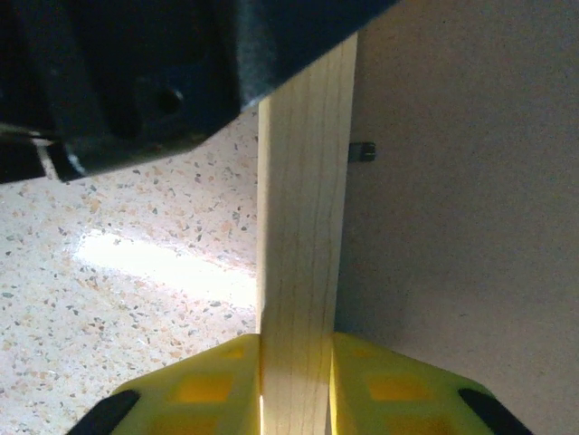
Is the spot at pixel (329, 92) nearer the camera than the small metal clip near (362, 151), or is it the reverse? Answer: spot at pixel (329, 92)
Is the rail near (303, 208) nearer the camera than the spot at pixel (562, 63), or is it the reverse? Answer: rail near (303, 208)
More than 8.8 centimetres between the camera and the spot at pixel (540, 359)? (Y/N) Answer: Y
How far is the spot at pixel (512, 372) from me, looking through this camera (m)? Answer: 0.166
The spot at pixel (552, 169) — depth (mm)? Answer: 144
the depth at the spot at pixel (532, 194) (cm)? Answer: 14.6
